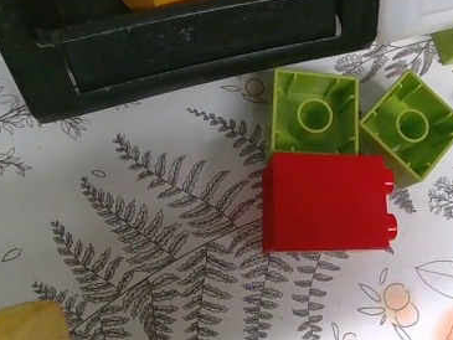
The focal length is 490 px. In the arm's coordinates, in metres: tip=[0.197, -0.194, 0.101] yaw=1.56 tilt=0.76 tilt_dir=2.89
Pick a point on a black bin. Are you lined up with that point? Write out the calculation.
Black bin: pixel (82, 55)
Going straight down, the gripper lands at: (252, 303)
Gap right in the image ≈ -0.057 m
Gap up in the image ≈ 0.072 m
Image right, in the arm's axes = (cos(yaw), sin(yaw)) = (cos(1.56), sin(1.56)) = (0.011, 1.000)
Image up, in the arm's axes = (-sin(yaw), cos(yaw)) = (-1.000, 0.011)
Move = gap right × image right + gap up × image up = -0.057 × (0.011, 1.000) + 0.072 × (-1.000, 0.011) = (-0.073, -0.056) m
Goal = tip + move = (0.197, -0.194) + (-0.073, -0.056) = (0.124, -0.250) m
Distance to move = √((-0.073)² + (-0.056)²) = 0.092 m
Lined up (within 0.02 m)? 0.092 ≥ 0.02, so no
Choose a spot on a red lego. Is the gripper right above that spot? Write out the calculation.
Red lego: pixel (324, 201)
Going straight down, the gripper lands at: (252, 303)
Gap right in the image ≈ 0.020 m
Gap up in the image ≈ 0.032 m
Image right, in the arm's axes = (cos(yaw), sin(yaw)) = (cos(1.56), sin(1.56)) = (0.011, 1.000)
Image up, in the arm's axes = (-sin(yaw), cos(yaw)) = (-1.000, 0.011)
Move = gap right × image right + gap up × image up = 0.020 × (0.011, 1.000) + 0.032 × (-1.000, 0.011) = (-0.032, 0.020) m
Goal = tip + move = (0.197, -0.194) + (-0.032, 0.020) = (0.165, -0.174) m
Distance to move = √((-0.032)² + 0.020²) = 0.038 m
Lined up (within 0.02 m)? 0.038 ≥ 0.02, so no
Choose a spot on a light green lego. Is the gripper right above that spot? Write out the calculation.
Light green lego: pixel (410, 129)
Going straight down, the gripper lands at: (252, 303)
Gap right in the image ≈ 0.058 m
Gap up in the image ≈ 0.063 m
Image right, in the arm's axes = (cos(yaw), sin(yaw)) = (cos(1.56), sin(1.56)) = (0.011, 1.000)
Image up, in the arm's axes = (-sin(yaw), cos(yaw)) = (-1.000, 0.011)
Move = gap right × image right + gap up × image up = 0.058 × (0.011, 1.000) + 0.063 × (-1.000, 0.011) = (-0.062, 0.059) m
Goal = tip + move = (0.197, -0.194) + (-0.062, 0.059) = (0.135, -0.135) m
Distance to move = √((-0.062)² + 0.059²) = 0.086 m
Lined up (within 0.02 m)? 0.086 ≥ 0.02, so no
